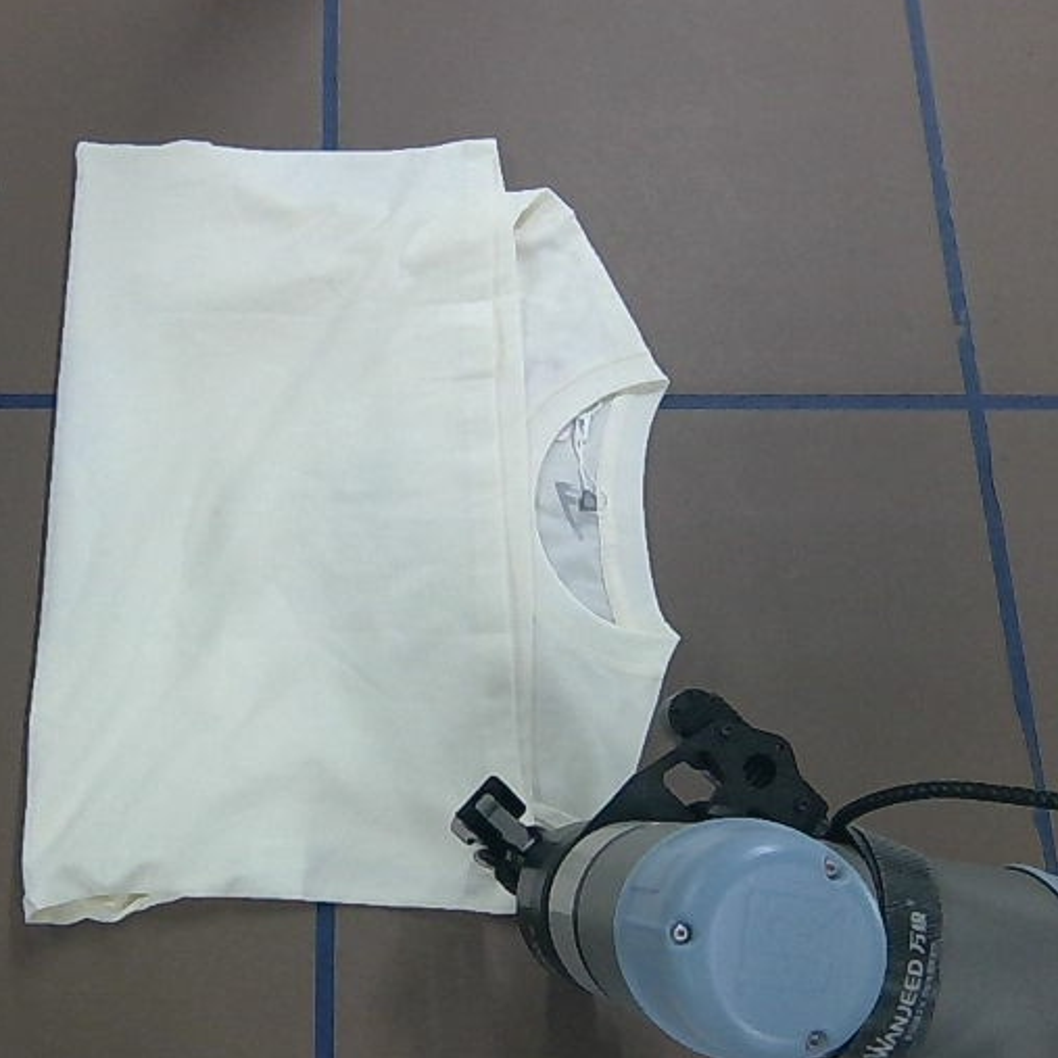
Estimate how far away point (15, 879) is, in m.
0.790
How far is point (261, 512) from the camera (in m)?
0.863
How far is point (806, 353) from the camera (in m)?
0.918
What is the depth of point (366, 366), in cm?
89.9
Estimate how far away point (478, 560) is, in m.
0.856
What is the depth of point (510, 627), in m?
0.842
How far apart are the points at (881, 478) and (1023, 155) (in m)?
0.266
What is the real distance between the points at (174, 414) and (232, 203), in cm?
15.0
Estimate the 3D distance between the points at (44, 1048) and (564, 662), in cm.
35.1
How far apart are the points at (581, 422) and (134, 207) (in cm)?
31.4
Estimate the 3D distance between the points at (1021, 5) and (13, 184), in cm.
70.4
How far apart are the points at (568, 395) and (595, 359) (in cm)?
3.0
